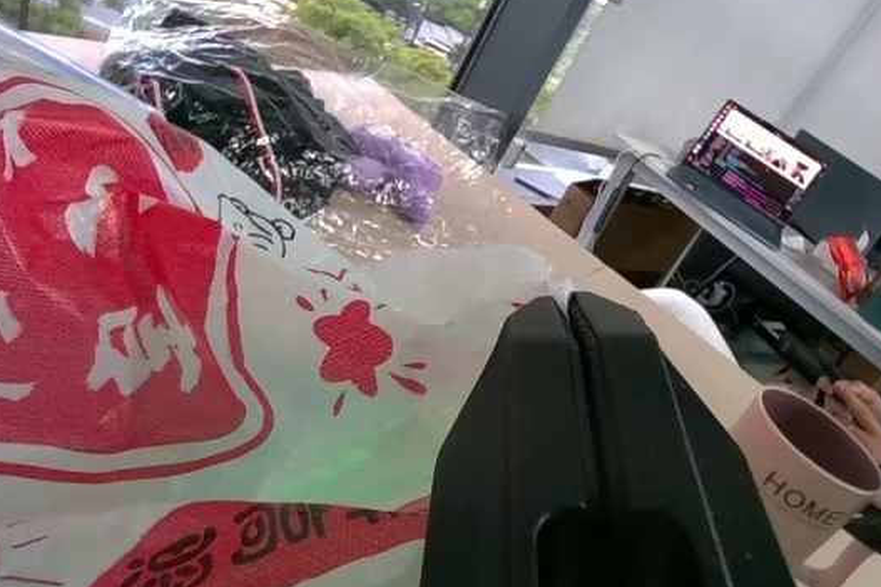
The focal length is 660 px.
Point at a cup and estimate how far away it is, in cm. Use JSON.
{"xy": [816, 475], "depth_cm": 32.3}
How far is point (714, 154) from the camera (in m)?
1.683
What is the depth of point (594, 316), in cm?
8.4
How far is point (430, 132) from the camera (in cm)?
60.4
